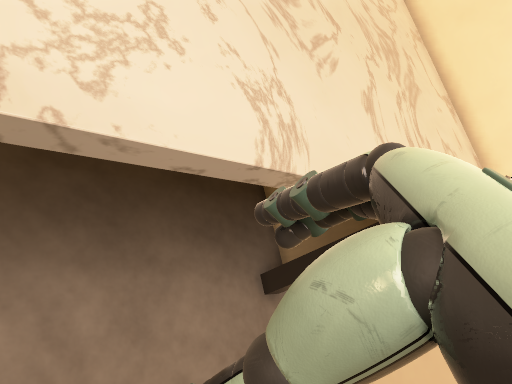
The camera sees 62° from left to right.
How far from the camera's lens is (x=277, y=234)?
18.7cm

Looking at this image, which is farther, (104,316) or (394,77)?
(104,316)

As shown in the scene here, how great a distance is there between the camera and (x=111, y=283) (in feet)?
3.57

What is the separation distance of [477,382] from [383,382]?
51.73 inches

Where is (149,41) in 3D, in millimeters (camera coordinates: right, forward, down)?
(-109, 438, -154)

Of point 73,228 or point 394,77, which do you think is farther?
point 73,228

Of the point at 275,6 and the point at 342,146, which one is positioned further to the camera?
the point at 275,6

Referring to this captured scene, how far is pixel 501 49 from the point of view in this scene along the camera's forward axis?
3.562ft

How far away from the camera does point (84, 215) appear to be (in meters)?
1.12

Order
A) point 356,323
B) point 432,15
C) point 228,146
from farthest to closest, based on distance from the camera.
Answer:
point 432,15, point 228,146, point 356,323

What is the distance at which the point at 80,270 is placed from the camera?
1.05 metres

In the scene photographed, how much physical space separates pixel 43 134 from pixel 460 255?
0.34 m

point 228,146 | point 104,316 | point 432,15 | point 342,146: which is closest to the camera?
point 228,146

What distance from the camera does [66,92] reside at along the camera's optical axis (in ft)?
1.13

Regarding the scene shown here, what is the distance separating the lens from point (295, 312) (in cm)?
8.3

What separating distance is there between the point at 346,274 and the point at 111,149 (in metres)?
0.33

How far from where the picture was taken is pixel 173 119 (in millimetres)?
413

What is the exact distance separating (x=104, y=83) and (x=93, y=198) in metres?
0.85

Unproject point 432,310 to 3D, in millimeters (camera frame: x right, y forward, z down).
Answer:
(28, 69, 19)

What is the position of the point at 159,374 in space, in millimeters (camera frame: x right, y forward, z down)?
(-242, 1070, 457)

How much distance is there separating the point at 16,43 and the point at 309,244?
123.1 centimetres

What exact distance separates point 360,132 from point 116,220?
2.478 feet

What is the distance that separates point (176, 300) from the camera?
1192 millimetres
